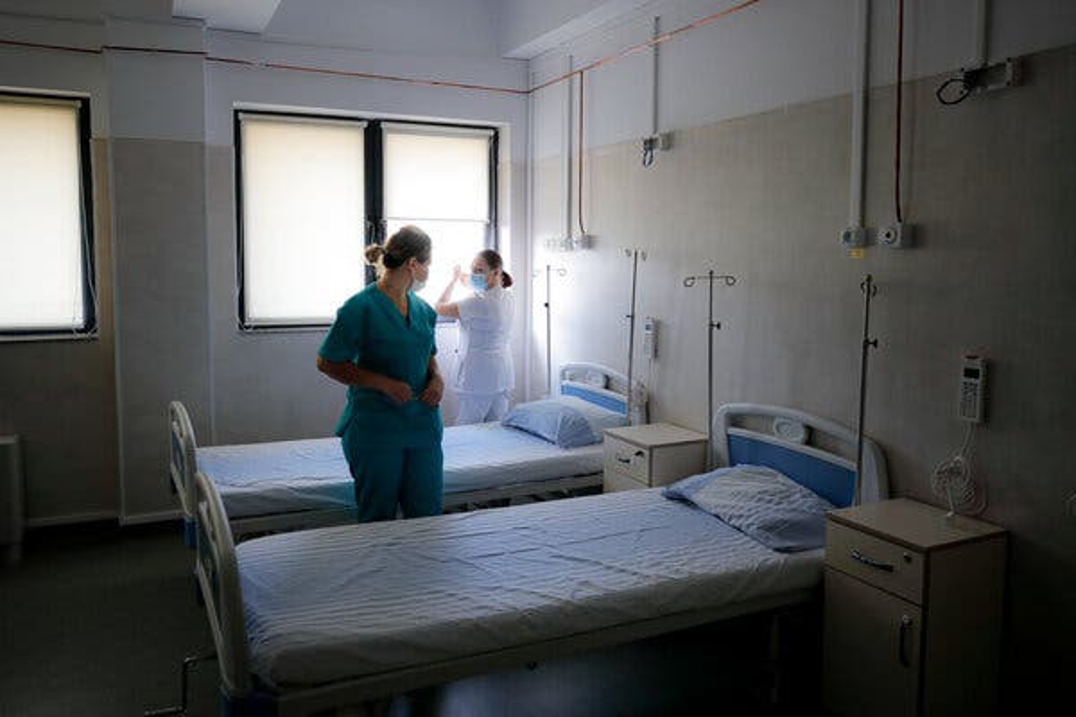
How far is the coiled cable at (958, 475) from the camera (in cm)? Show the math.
Edges: (967, 424), (978, 514)
Physical size ≈ 29.1 cm
Size in the image = √((978 - 967)² + (514 - 424)²) = 91 px
Focal length ≈ 860 px
Depth = focal length · physical size / size in the image = 860 · 29.1 / 91 = 275.0 cm
